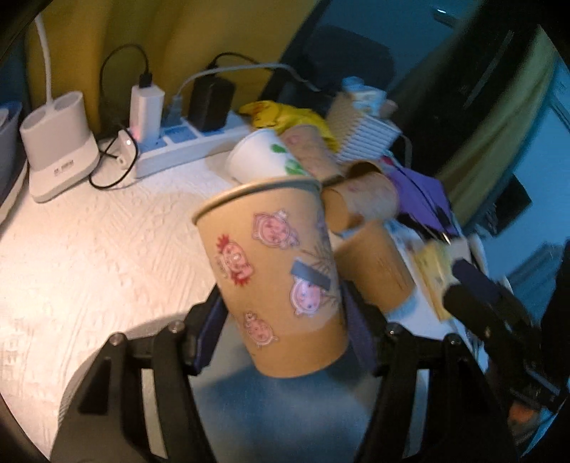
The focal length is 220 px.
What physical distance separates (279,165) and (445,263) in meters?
0.27

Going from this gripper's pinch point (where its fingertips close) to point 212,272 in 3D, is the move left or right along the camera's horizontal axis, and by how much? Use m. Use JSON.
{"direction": "left", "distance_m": 0.059}

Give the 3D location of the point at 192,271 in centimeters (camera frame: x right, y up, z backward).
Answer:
(-7.5, -3.3, -16.7)

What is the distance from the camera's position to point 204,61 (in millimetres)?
185

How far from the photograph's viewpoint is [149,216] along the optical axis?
17.7cm

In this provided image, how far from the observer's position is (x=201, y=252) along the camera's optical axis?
0.594 feet

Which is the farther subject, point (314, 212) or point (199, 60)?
point (199, 60)

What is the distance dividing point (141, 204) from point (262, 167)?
0.12m

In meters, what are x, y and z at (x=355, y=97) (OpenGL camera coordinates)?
(0.110, 0.207, -0.280)

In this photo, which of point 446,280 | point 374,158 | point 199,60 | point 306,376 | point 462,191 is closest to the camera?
point 306,376

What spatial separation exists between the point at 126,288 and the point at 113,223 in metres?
0.07

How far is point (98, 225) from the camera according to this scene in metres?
0.14

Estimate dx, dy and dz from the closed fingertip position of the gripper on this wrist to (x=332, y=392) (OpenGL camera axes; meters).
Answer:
(0.041, -0.100, -0.012)

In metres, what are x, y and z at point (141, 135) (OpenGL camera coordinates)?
(-0.150, 0.101, -0.179)

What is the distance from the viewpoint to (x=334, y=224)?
248mm

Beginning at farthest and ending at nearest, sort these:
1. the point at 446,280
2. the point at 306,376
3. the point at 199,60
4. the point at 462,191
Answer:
the point at 462,191
the point at 446,280
the point at 199,60
the point at 306,376

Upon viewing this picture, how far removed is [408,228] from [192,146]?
356 millimetres

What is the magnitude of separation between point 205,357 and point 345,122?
0.35 m

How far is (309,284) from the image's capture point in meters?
0.08

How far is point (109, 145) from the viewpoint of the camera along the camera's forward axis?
18.4 centimetres

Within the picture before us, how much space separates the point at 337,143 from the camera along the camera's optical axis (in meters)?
0.33

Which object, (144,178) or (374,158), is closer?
(144,178)

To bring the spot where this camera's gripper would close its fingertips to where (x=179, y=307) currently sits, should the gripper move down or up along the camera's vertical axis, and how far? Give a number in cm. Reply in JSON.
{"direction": "down", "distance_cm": 2.2}

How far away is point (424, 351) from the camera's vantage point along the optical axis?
0.199ft

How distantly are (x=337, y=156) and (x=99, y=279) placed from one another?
1.174 ft

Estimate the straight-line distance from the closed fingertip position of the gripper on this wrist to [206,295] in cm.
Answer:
6.9

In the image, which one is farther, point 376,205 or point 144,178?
point 376,205
